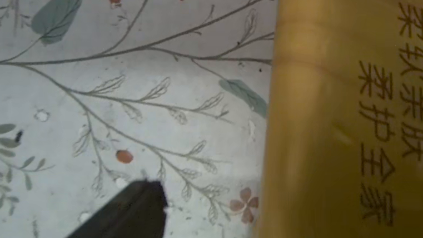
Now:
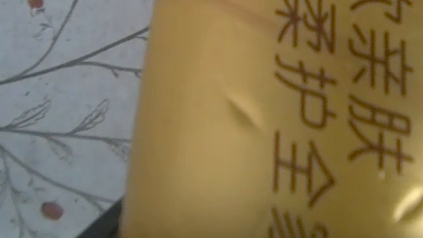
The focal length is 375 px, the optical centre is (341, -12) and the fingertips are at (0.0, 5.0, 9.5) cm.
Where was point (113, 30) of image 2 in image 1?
[175, 25]
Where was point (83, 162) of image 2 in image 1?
[149, 122]
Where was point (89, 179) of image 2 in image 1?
[153, 135]
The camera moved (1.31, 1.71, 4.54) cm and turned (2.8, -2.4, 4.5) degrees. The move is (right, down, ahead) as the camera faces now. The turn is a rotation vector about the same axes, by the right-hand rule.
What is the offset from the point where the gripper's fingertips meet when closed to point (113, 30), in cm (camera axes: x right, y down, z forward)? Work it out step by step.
Same point in image 1: (175, 25)
Lens distortion: small
With the camera's turn undone = (175, 25) rotated by (-2.8, 2.4, -4.5) degrees = (196, 55)
Shift in x = 196 − 113 = 83 px
Pixels from centre = 196 − 341 = -145 px
Depth = (focal length × move right − pixels from centre × move ahead) ÷ shift = (375 × 1.31 − (-145) × 4.54) ÷ 83 = (491.25 − (-658.3)) ÷ 83 = 1149.55 ÷ 83 = 13.8 cm
Right of the camera = (x − centre x) × depth ÷ focal length = (113 − 341) × 13.8 ÷ 375 = -8.4 cm
Down from the camera = (y − centre y) × depth ÷ focal length = (30 − (-12)) × 13.8 ÷ 375 = 1.5 cm
From the fingertips = (right, down, depth) − fingertips = (-8.4, 1.5, 13.8) − (0.0, 5.0, 9.5) = (-8.4, -3.5, 4.3) cm
Between the fingers? no
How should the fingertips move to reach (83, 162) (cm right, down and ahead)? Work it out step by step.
Same point in image 1: (149, 122)
Lens distortion: small
With the camera's turn undone = (149, 122) rotated by (-2.8, 2.4, -4.5) degrees = (177, 154)
Shift in x = 177 − 83 = 94 px
Pixels from centre = 177 − 341 = -164 px
Depth = (focal length × move right − pixels from centre × move ahead) ÷ shift = (375 × 1.31 − (-164) × 4.54) ÷ 94 = (491.25 − (-744.56)) ÷ 94 = 1235.81 ÷ 94 = 13.1 cm
Right of the camera ≈ -9.0 cm
Down from the camera ≈ 5.8 cm
From the fingertips = (right, down, depth) − fingertips = (-9.0, 5.8, 13.1) − (0.0, 5.0, 9.5) = (-9.0, 0.8, 3.6) cm
Between the fingers? no
